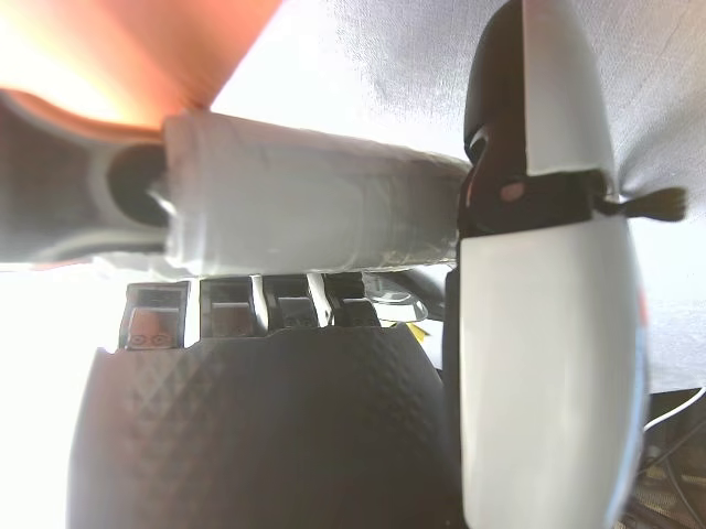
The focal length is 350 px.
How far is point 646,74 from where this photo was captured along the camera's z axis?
0.121 m

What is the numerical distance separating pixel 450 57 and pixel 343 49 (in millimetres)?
47

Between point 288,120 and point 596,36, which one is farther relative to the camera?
point 288,120

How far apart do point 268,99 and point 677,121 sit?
0.622 ft

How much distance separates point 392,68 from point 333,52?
1.08 inches

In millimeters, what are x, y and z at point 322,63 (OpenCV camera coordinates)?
(-15, -103, 161)

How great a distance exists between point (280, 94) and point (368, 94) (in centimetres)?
5.0

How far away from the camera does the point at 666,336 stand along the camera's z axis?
0.285 meters

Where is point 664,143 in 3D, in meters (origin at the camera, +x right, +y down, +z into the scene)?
(0.131, -0.059, 0.140)

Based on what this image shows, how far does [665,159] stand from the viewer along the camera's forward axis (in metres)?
0.146

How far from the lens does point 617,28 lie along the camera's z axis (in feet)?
0.366

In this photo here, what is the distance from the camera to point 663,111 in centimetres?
13.0

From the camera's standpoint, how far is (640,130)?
0.139 m

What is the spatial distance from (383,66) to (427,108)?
0.028 meters

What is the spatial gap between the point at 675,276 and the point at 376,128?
0.692 feet

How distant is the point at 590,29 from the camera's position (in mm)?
114

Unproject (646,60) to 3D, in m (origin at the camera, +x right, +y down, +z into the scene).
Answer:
(0.104, -0.080, 0.117)

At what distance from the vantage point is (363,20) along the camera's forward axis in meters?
0.138

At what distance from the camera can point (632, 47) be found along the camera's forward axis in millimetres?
115

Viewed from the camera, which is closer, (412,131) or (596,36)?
(596,36)
